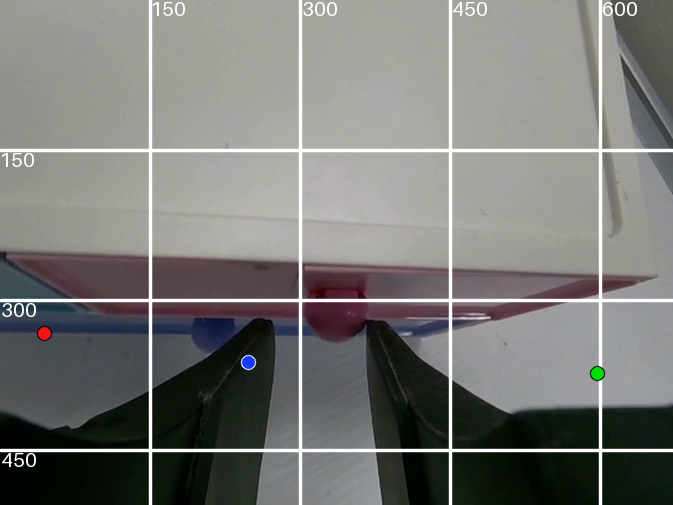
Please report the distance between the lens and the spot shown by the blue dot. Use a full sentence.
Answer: In camera coordinates, the spot shown by the blue dot has a depth of 10.8cm.
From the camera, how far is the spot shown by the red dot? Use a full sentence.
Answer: The spot shown by the red dot sits 23.1cm from the camera.
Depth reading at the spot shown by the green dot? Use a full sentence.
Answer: In camera coordinates, the spot shown by the green dot has a depth of 29.1cm.
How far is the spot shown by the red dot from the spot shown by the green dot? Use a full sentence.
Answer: The distance of the spot shown by the red dot from the spot shown by the green dot is about 30.8cm.
